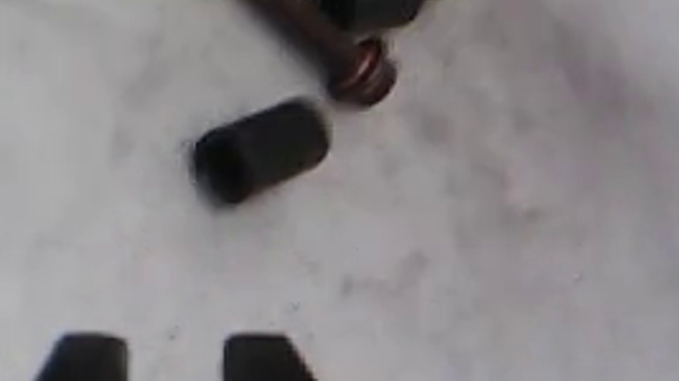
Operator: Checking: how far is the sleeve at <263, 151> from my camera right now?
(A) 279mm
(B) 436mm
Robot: (A) 279mm
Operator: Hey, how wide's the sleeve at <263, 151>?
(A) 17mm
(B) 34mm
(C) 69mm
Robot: (A) 17mm
